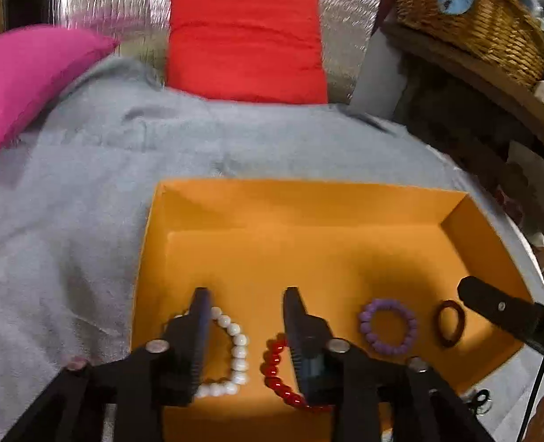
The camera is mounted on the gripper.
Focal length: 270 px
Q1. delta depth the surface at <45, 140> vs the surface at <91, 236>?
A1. 0.053 meters.

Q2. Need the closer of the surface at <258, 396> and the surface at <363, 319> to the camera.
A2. The surface at <258, 396>.

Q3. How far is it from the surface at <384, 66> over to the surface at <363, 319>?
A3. 0.937 meters.

